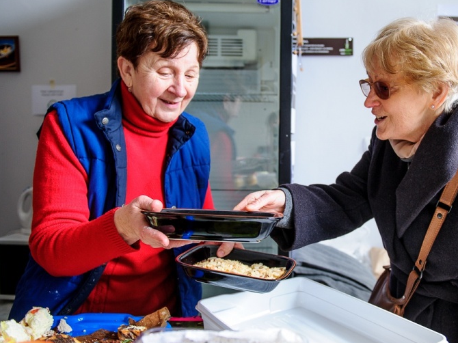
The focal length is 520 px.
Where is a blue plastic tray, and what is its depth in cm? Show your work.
Pixel: (93, 322)
Opposite edges: (54, 324), (141, 318)
Apparent span = √((141 - 54)² + (324 - 318)²) = 87 px
Physical span ≈ 16.1 cm
Distance from the camera = focal length · physical span / apparent span = 520 · 16.1 / 87 = 96.2 cm
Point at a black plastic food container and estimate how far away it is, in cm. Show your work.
Pixel: (212, 225)
Opposite edges: (148, 221), (274, 226)
Apparent span = √((274 - 148)² + (226 - 221)²) = 126 px
Physical span ≈ 20.8 cm
Distance from the camera = focal length · physical span / apparent span = 520 · 20.8 / 126 = 85.8 cm
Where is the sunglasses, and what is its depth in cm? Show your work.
Pixel: (377, 87)
Opposite edges: (359, 85), (400, 85)
Apparent span = 400 - 359 = 41 px
Physical span ≈ 8.8 cm
Distance from the camera = focal length · physical span / apparent span = 520 · 8.8 / 41 = 111.6 cm
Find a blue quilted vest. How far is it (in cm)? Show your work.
Pixel: (111, 190)
Opposite edges: (56, 313), (183, 113)
Apparent span = √((183 - 56)² + (313 - 113)²) = 237 px
Physical span ≈ 50.2 cm
Distance from the camera = focal length · physical span / apparent span = 520 · 50.2 / 237 = 110.1 cm
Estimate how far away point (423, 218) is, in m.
1.09
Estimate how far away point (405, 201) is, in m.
1.09
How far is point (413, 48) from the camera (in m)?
1.06
